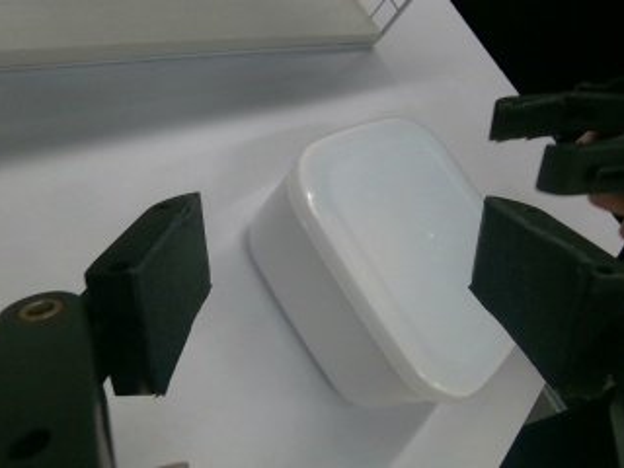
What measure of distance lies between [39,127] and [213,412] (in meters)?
0.146

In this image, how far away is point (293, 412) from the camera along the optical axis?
191 mm

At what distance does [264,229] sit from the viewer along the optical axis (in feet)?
0.638

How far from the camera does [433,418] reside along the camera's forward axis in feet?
0.758

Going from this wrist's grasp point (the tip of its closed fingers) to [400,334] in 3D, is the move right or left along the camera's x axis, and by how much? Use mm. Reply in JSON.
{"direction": "right", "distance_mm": 28}

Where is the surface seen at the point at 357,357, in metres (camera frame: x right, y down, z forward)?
(0.019, 0.052, 0.178)

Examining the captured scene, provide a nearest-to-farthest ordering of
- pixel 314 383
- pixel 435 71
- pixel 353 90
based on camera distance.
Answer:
pixel 314 383
pixel 353 90
pixel 435 71

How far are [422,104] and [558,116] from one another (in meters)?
0.155

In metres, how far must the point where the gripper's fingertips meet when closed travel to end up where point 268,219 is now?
0.087

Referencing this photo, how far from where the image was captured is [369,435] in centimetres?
20.6

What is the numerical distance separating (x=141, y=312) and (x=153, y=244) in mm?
14

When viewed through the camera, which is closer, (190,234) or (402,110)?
(190,234)

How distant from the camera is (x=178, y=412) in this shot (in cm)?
16.7

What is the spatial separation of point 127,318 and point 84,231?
0.406ft

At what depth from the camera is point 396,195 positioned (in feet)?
0.631

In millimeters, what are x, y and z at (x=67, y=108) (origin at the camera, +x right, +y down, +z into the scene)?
(-115, -59, 199)

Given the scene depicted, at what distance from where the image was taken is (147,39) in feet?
0.731

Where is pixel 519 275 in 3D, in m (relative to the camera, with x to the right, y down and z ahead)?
(0.045, 0.009, 0.092)

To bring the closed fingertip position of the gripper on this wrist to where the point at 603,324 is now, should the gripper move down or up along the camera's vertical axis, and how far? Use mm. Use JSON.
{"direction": "down", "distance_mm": 21}

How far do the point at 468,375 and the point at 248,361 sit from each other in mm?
94

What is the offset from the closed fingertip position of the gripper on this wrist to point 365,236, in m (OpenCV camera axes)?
(0.016, 0.006, 0.063)

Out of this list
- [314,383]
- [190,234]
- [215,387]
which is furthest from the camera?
[314,383]

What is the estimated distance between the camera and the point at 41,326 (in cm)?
6.8

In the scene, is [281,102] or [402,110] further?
[402,110]

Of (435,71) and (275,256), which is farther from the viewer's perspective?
(435,71)

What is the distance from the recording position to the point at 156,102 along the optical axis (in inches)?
8.97

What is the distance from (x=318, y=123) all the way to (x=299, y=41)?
2.48 inches
